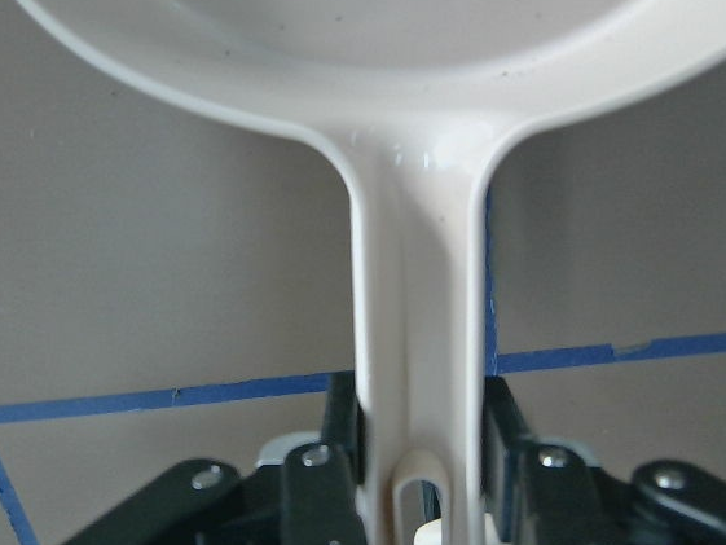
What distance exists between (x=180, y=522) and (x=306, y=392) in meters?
0.168

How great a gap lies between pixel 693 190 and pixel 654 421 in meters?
0.102

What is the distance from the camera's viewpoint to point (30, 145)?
8.83 inches

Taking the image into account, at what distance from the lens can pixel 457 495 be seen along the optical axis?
14.1 centimetres

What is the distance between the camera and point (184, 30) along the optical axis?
17.2cm

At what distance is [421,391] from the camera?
0.145m

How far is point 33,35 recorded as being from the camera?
210 mm

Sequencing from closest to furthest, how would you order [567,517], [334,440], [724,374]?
[567,517], [334,440], [724,374]

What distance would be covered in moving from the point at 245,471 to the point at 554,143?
194 mm

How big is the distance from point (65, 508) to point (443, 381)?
0.757 ft

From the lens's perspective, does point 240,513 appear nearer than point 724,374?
Yes

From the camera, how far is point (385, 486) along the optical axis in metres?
0.142

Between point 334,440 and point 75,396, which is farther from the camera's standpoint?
point 75,396

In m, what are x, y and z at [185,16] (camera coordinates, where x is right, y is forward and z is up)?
(-0.052, 0.175, 0.075)

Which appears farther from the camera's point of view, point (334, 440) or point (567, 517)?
point (334, 440)

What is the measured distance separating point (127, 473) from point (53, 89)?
170 millimetres

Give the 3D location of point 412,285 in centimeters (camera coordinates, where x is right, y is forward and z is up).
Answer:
(1.2, 14.5, -0.3)

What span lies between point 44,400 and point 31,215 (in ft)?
0.278

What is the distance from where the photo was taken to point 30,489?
283mm

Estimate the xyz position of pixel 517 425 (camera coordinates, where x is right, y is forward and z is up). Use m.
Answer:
(0.032, 0.124, -0.032)

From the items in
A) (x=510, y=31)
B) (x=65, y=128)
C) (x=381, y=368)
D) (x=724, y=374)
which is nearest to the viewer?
(x=381, y=368)

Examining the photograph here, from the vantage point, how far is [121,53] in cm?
14.3

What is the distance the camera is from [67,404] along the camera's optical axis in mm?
265
